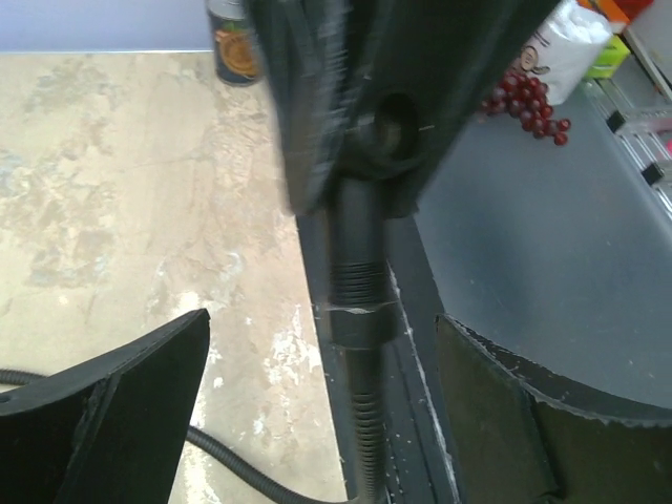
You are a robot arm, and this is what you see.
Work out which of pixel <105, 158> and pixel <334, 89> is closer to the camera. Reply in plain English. Pixel <334, 89> is in front.
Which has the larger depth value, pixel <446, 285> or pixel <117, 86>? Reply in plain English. Looks like pixel <117, 86>.
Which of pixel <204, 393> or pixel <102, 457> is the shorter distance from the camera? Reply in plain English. Going with pixel <102, 457>.
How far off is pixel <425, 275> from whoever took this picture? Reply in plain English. Approximately 495mm.
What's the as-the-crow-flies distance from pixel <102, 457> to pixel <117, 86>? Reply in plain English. Around 646mm.
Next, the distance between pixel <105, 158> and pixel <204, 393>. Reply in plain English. Approximately 336mm.
